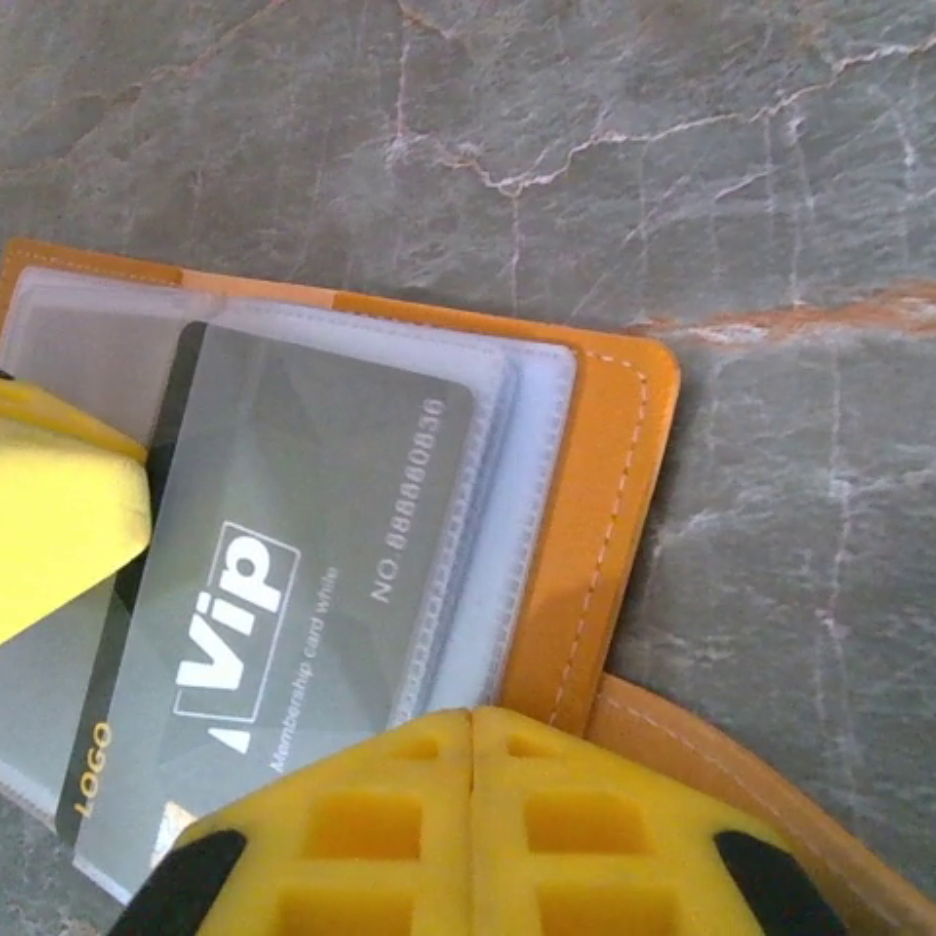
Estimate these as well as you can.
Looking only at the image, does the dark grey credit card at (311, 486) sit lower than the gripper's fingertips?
No.
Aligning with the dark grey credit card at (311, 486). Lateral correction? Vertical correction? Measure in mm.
24 mm to the left / 23 mm up.
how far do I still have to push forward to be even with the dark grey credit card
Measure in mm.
26 mm.
